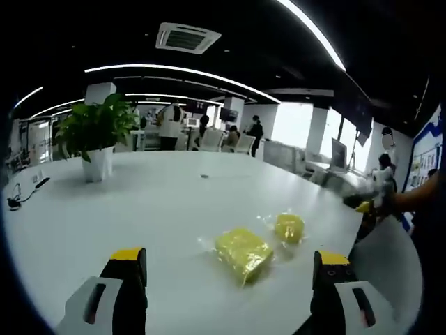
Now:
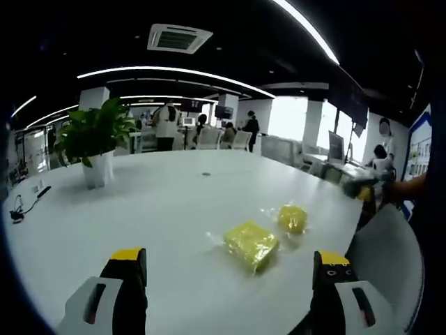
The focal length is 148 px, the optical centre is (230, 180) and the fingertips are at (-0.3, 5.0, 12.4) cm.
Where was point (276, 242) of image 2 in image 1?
[270, 252]
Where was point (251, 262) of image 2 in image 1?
[241, 272]
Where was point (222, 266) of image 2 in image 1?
[212, 274]
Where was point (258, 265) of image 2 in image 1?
[249, 276]
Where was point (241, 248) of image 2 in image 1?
[232, 256]
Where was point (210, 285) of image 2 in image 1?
[197, 293]
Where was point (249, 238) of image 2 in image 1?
[241, 246]
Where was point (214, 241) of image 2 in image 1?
[205, 247]
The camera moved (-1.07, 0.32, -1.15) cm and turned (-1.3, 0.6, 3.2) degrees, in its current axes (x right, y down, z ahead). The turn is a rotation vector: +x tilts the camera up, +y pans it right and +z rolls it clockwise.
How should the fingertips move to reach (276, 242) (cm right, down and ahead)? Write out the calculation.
Match in image 1: (270, 252)
Lens distortion: too large to triangulate
Depth by eye ≈ 25.0 cm
Right of the camera ≈ 8.6 cm
Down from the camera ≈ 11.6 cm
Offset = (right, down, depth) - fingertips = (8.6, 11.6, 25.0) - (-0.3, 5.0, 12.4) = (8.9, 6.6, 12.6) cm
If I closed now, would that point be between the fingertips? no
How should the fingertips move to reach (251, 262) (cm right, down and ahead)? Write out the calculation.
Match in image 1: (241, 272)
Lens distortion: too large to triangulate
Depth by eye ≈ 20.9 cm
Right of the camera ≈ 3.4 cm
Down from the camera ≈ 13.1 cm
Offset = (right, down, depth) - fingertips = (3.4, 13.1, 20.9) - (-0.3, 5.0, 12.4) = (3.7, 8.1, 8.5) cm
If I closed now, would that point be between the fingertips? no
